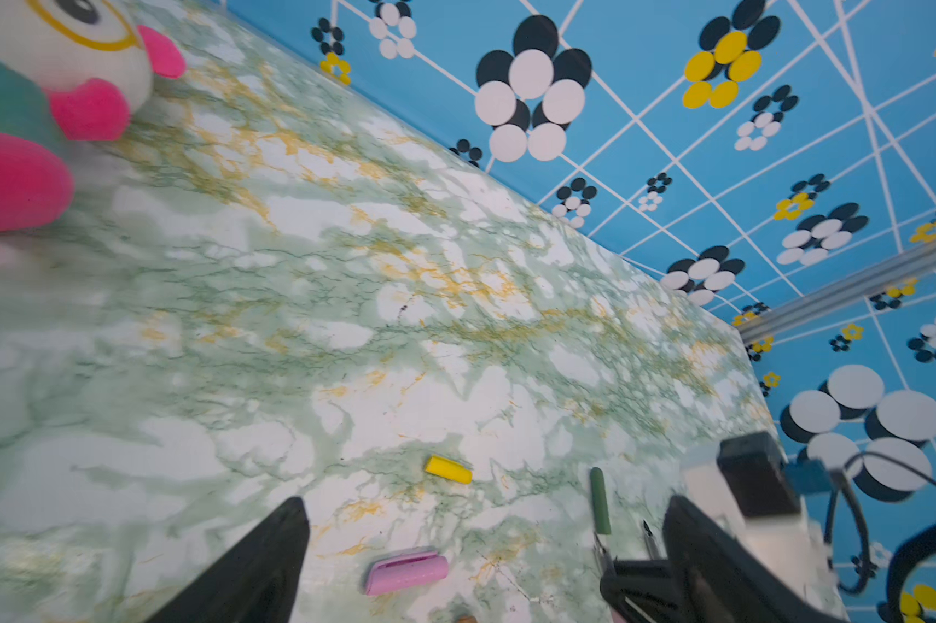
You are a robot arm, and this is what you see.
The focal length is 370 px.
Input: Can you confirm the yellow cap at (x=441, y=465) lies to the right of the end effector? Answer in JSON.
Output: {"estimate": false}
Input: Relative to where the hand is now, is the plush toy left or right? Answer in JSON.
Output: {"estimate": "left"}
Input: Is the gripper going to be short of the yellow cap at (x=441, y=465) even after moving 7 centimetres in the direction it points? Answer in JSON.
Output: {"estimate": true}
Input: How far ahead along the tool axis is the plush toy from the TCP, in cm? Answer in JSON.
Output: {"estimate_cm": 19.5}
